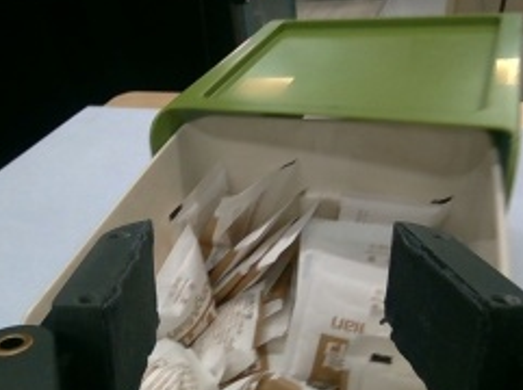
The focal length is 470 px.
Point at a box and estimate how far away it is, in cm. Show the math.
Position in the image: (376, 98)
Opposite edges: (153, 137), (517, 144)
Apparent size = √((517 − 153)² + (144 − 137)²) = 364 px
Physical size ≈ 13.9 cm
Distance = focal length × physical size / apparent size = 470 × 13.9 / 364 = 17.9 cm
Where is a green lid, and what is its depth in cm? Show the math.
Position in the image: (424, 70)
Opposite edges: (212, 68), (519, 102)
Apparent size = √((519 − 212)² + (102 − 68)²) = 309 px
Physical size ≈ 13.5 cm
Distance = focal length × physical size / apparent size = 470 × 13.5 / 309 = 20.5 cm
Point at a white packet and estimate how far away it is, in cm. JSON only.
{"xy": [181, 280], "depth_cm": 20.0}
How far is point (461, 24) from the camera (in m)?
0.236
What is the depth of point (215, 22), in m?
1.331
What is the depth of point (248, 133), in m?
0.214
